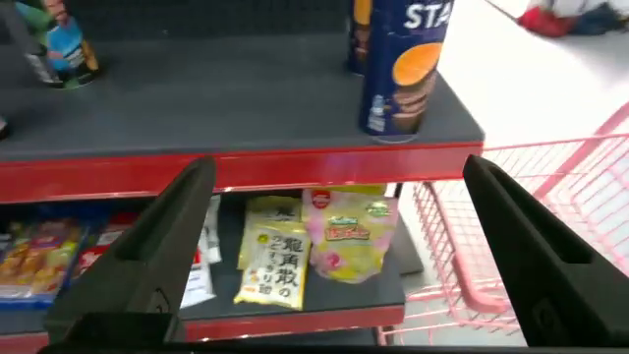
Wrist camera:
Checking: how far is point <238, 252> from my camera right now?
71.0 cm.
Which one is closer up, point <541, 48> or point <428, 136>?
Point <428, 136>.
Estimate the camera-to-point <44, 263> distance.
66.0 cm.
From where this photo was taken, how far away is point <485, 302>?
42.2 cm.
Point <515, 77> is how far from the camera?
207.3 cm.
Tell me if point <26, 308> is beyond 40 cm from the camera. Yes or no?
Yes.
